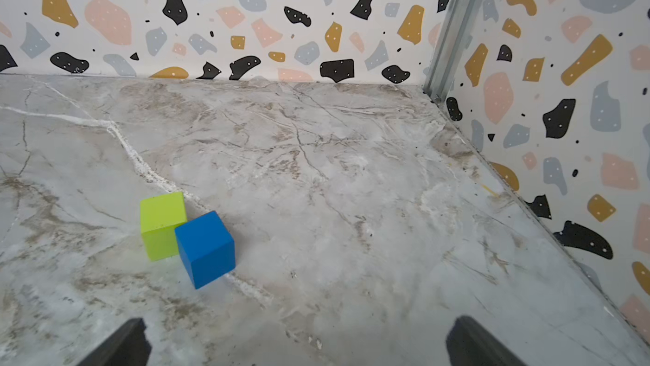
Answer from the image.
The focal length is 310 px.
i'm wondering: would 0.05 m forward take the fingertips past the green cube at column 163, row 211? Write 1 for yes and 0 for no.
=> 0
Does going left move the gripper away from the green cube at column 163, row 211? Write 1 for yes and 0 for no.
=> 0
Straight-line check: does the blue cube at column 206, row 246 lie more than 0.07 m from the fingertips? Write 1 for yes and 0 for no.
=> 1
